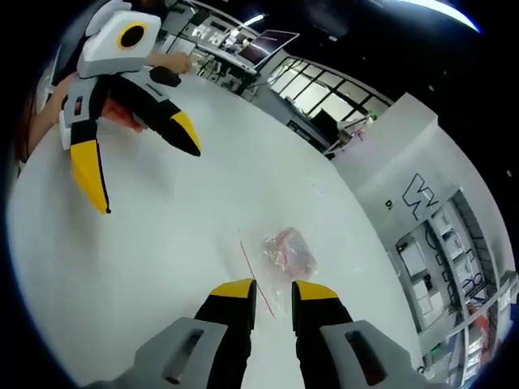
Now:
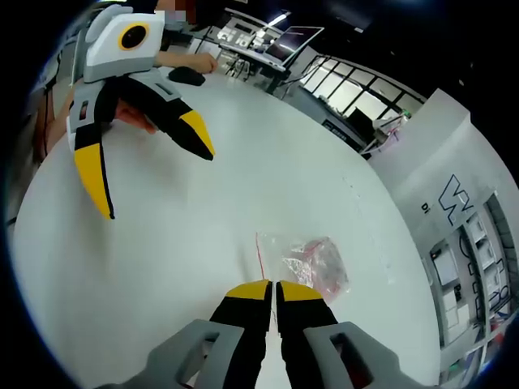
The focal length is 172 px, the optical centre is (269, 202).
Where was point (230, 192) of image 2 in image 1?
[210, 190]
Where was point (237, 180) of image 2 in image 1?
[214, 179]
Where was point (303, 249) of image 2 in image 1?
[275, 239]
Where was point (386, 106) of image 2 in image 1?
[352, 108]
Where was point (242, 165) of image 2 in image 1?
[218, 165]
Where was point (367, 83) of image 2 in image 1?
[335, 85]
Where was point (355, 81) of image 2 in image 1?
[323, 83]
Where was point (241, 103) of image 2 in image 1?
[213, 104]
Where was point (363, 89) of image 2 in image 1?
[330, 91]
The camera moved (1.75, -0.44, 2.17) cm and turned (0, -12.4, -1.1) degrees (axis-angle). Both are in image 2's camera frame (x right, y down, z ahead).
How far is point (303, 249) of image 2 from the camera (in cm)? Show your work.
Same point in image 1: (275, 239)
Lens distortion: small
Corrected for the turn = (275, 239) rotated by (0, 12.4, 1.1) degrees = (312, 241)
Shift in x = 312 - 303 = 9 px, too small to triangulate
Depth by eye ≈ 20.8 cm
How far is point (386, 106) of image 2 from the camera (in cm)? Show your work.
Same point in image 1: (352, 108)
Lens distortion: too large to triangulate
Depth by eye ≈ 289.6 cm
